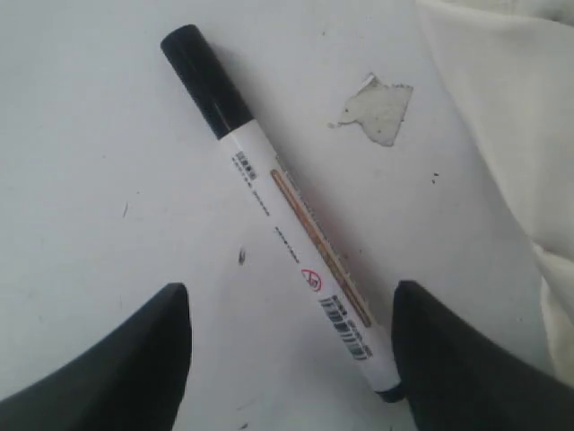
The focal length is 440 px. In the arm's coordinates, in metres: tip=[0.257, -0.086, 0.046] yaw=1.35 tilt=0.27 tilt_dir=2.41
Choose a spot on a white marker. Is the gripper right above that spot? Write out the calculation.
White marker: pixel (285, 215)
Spot straight below the gripper: (278, 280)
Error right in the picture: about 0.001 m
Error up in the picture: about 0.024 m
Picture right, in the arm's axes = (cos(yaw), sin(yaw)) = (cos(1.35), sin(1.35)) = (0.219, 0.976)
Picture up, in the arm's axes = (-sin(yaw), cos(yaw)) = (-0.976, 0.219)
Move = error right * picture right + error up * picture up = 0.001 * (0.219, 0.976) + 0.024 * (-0.976, 0.219) = (-0.023, 0.006) m
Goal = tip + move = (0.257, -0.086) + (-0.023, 0.006) = (0.234, -0.080) m
Distance to move = sqrt((-0.023)^2 + 0.006^2) = 0.024 m
Lined up (within 0.02 m)? 0.024 >= 0.02, so no
